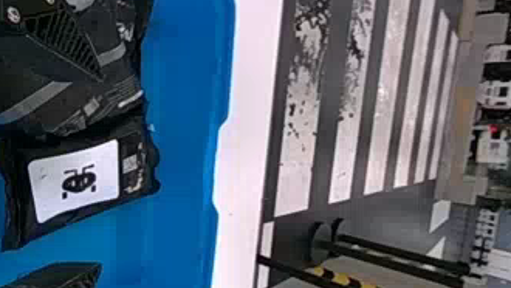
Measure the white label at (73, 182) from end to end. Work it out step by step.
Actual span ≈ 6.2 cm
Edge pixels: (32, 193), (118, 171)
Apparent span = √((118 − 32)² + (193 − 171)²) = 89 px
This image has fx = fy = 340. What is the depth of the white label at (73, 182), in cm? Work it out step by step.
Distance = focal length × actual span ÷ apparent span = 340 × 6.2 ÷ 89 = 23.7 cm
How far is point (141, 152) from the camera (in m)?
0.287
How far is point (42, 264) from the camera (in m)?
0.277
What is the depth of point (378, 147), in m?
3.170
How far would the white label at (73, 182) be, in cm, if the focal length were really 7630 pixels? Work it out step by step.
Distance = focal length × actual span ÷ apparent span = 7630 × 6.2 ÷ 89 = 531.5 cm
